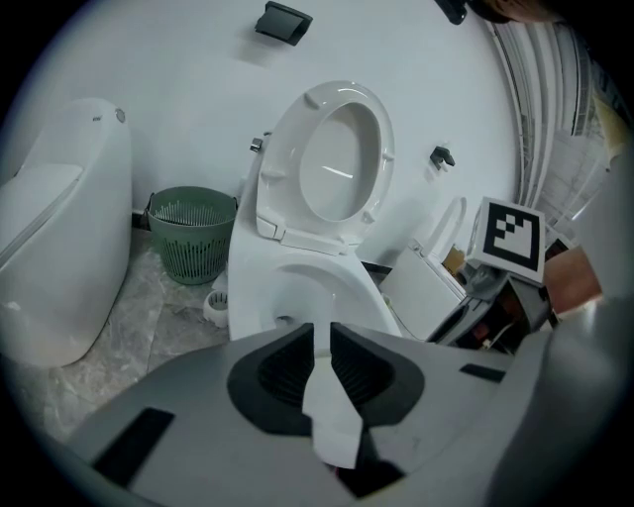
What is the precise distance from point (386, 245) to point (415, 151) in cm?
74.7

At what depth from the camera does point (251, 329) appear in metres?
0.17

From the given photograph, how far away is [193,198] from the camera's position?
54.4cm

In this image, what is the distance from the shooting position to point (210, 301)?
0.45 m

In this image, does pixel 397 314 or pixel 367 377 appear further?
pixel 397 314

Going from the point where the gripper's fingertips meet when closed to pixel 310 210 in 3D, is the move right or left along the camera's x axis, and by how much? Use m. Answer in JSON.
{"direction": "left", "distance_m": 0.030}

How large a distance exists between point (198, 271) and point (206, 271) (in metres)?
0.03

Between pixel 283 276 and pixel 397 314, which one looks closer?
pixel 283 276

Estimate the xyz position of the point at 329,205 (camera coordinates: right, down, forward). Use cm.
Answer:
(2.6, -13.1, 41.3)

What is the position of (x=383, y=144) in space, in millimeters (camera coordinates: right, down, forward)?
(177, -300, 345)

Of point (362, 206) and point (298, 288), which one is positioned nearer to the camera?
point (362, 206)

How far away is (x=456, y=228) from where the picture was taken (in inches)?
39.22

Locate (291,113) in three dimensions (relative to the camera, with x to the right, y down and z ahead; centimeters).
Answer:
(-5.9, -28.4, 23.8)

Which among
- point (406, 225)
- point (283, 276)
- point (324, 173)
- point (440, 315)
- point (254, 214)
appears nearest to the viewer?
point (254, 214)

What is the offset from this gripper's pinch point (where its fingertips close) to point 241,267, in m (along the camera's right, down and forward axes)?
(-0.145, -0.025, 0.131)

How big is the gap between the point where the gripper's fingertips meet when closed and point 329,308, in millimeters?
365

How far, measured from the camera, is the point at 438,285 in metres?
0.80

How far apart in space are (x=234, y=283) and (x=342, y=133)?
1.421ft

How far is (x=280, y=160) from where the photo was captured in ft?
0.89

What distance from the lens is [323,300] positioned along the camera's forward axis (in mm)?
464

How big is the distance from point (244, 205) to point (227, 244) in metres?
0.27

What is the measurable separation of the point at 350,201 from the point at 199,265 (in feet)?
1.87

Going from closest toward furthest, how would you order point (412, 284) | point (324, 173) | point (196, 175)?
point (324, 173), point (196, 175), point (412, 284)

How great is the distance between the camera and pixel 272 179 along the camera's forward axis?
0.923ft

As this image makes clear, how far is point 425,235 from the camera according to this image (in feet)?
4.13

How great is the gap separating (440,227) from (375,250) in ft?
1.73

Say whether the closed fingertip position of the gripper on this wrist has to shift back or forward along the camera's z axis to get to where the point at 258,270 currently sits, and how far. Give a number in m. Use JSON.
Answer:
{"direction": "forward", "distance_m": 0.147}
